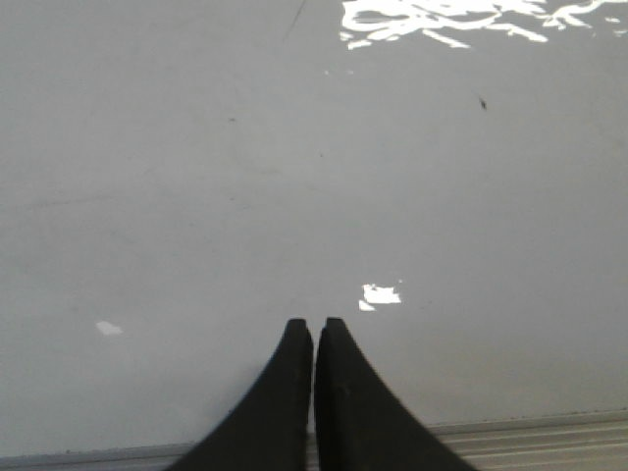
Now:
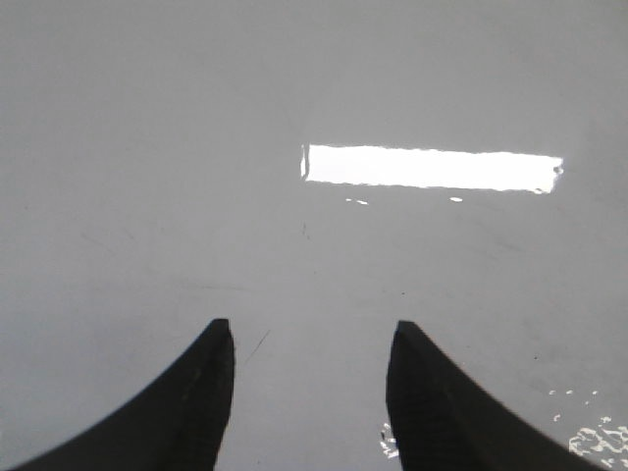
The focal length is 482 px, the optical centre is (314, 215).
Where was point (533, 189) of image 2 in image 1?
out of view
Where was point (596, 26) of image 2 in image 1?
out of view
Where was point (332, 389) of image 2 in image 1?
[408, 53]
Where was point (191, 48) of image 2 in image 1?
out of view
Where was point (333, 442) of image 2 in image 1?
[418, 118]
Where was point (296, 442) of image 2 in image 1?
[369, 124]
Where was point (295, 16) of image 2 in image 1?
out of view
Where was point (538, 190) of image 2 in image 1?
out of view
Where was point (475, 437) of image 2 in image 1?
on the gripper
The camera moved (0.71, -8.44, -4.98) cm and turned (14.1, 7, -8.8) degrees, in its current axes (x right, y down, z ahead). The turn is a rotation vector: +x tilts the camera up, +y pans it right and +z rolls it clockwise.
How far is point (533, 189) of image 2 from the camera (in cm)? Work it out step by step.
Match in image 1: out of view, so can't triangulate
Depth by eye ≈ 25.5 cm
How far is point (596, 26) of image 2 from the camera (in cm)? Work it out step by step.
Match in image 1: out of view, so can't triangulate
Depth by eye ≈ 29.7 cm
